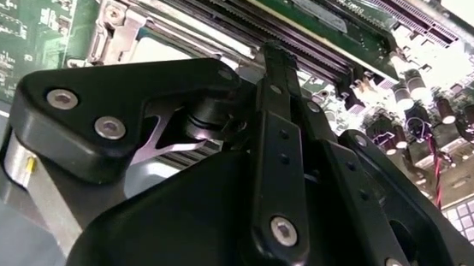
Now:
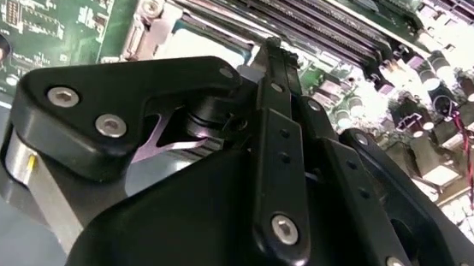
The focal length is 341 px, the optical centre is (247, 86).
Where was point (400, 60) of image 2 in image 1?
[372, 80]
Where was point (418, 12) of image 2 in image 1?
[394, 31]
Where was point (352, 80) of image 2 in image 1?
[325, 94]
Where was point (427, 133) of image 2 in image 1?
[400, 151]
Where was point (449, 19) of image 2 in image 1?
[426, 39]
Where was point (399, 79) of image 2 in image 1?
[370, 98]
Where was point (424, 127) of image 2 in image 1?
[398, 145]
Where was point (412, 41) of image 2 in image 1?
[381, 66]
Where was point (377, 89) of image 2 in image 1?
[347, 108]
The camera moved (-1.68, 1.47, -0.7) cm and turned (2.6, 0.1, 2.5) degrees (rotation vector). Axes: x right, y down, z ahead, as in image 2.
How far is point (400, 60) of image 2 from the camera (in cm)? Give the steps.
Same point in image 1: (372, 80)
Lens distortion: small
With the camera's turn undone = (372, 80) rotated by (-2.6, -0.1, -2.5) degrees = (371, 90)
Parallax in y = 90 - 60 = 30 px
Pixels from centre = 90 - 86 = 4 px
Depth = (focal length × move down - pixels from centre × move ahead) / parallax = (341 × 1.47 - 4 × (-0.7)) / 30 = (501.27 - (-2.8)) / 30 = 504.07 / 30 = 16.8 cm
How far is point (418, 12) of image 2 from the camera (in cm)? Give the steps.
Same point in image 1: (394, 31)
Lens distortion: small
With the camera's turn undone = (394, 31) rotated by (-2.6, -0.1, -2.5) degrees = (390, 41)
Parallax in y = 41 - 12 = 29 px
Pixels from centre = 41 - 86 = -45 px
Depth = (focal length × move down - pixels from centre × move ahead) / parallax = (341 × 1.47 - (-45) × (-0.7)) / 29 = (501.27 - 31.5) / 29 = 469.77 / 29 = 16.2 cm
